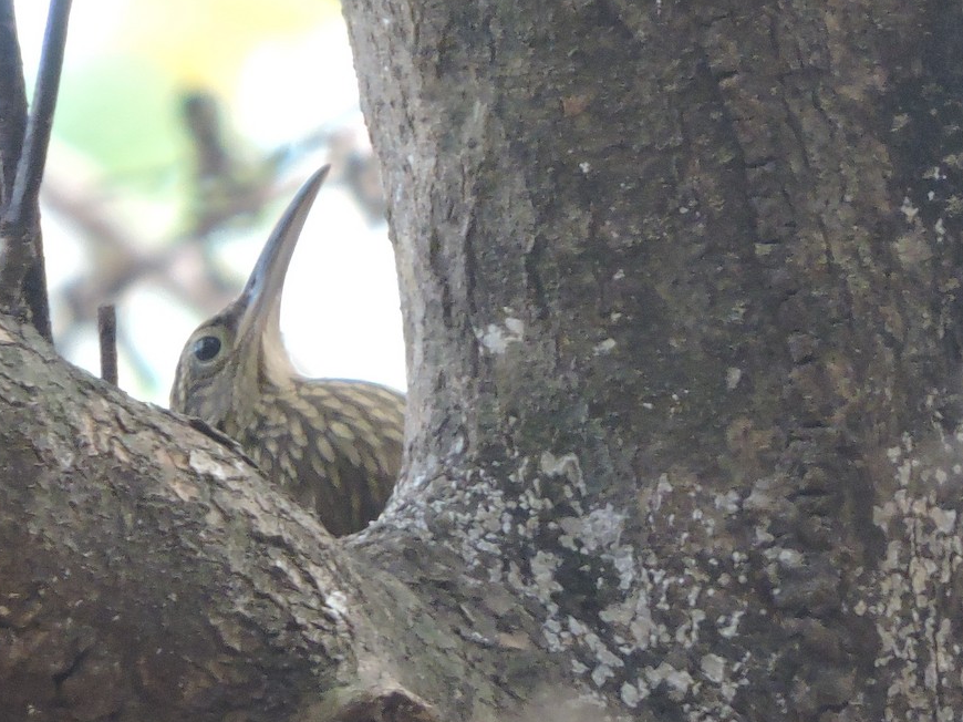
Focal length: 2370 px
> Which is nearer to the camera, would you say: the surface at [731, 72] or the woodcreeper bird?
The surface at [731, 72]
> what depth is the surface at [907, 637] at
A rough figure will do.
325 mm
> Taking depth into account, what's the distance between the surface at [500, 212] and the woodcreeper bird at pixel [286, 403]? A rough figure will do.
180 mm
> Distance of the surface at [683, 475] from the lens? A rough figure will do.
333 mm
